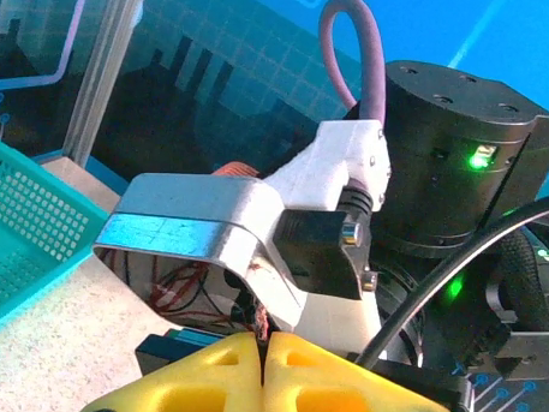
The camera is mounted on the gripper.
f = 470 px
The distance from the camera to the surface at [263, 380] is 7 cm.
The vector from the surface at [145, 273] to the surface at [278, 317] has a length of 3 cm.
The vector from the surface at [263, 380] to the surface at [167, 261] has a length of 4 cm.
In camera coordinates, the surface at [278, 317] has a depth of 11 cm.
